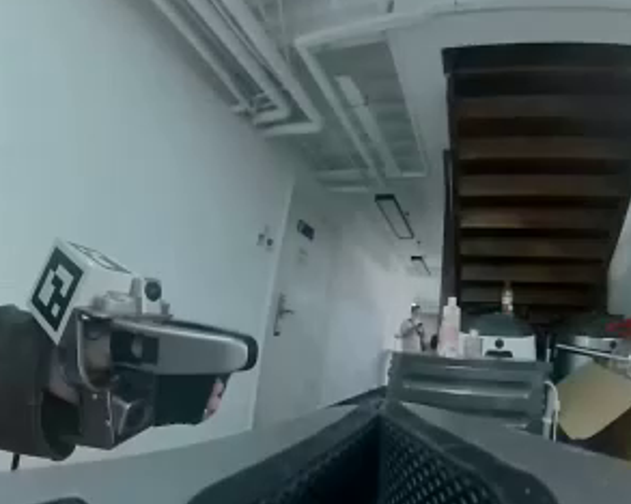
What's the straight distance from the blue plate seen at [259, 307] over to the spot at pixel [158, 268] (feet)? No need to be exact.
I don't see a blue plate.

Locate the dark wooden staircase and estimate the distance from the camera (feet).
[552, 179], 6 ft

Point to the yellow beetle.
I can't find the yellow beetle in this picture.

